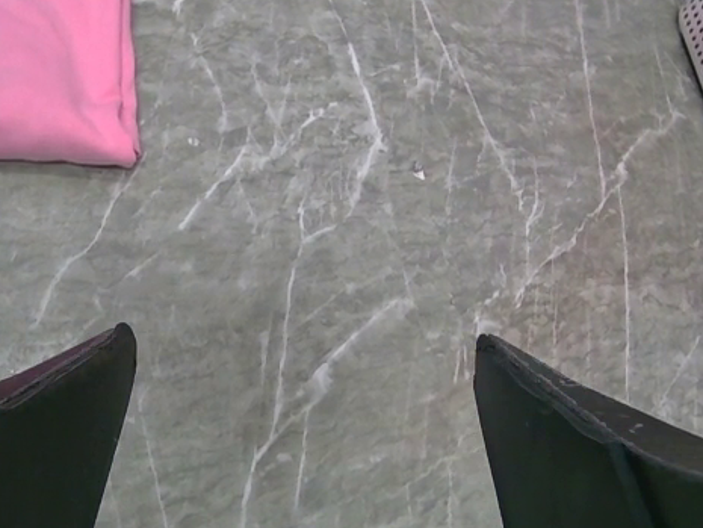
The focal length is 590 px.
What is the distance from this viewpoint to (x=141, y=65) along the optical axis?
0.406 metres

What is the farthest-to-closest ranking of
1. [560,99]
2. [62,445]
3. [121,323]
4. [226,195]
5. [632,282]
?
1. [560,99]
2. [632,282]
3. [226,195]
4. [121,323]
5. [62,445]

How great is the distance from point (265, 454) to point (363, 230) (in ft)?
0.563

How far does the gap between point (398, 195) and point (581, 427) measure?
37.4cm

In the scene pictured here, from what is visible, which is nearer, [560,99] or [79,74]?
[79,74]

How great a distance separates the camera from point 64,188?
352 millimetres

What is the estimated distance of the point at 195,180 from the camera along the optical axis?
390 mm

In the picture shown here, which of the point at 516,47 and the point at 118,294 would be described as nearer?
the point at 118,294

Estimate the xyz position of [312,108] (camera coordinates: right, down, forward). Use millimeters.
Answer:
(-30, -119, 453)

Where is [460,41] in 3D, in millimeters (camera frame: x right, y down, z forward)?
(100, -205, 553)

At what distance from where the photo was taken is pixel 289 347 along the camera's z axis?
1.228 ft

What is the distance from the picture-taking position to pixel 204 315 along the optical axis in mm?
359

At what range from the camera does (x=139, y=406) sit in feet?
1.065

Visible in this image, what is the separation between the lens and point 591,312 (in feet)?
1.620

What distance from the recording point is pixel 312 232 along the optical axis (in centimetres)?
41.3

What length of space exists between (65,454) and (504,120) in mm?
497

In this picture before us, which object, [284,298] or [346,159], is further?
[346,159]

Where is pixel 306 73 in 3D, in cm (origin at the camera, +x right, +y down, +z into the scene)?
(-3.6, -14.9, 46.3)

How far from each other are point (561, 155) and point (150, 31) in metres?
0.368

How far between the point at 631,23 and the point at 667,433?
72.3 cm

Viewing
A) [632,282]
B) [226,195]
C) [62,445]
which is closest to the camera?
[62,445]

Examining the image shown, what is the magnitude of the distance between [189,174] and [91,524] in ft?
0.971

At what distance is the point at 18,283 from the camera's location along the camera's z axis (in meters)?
0.322
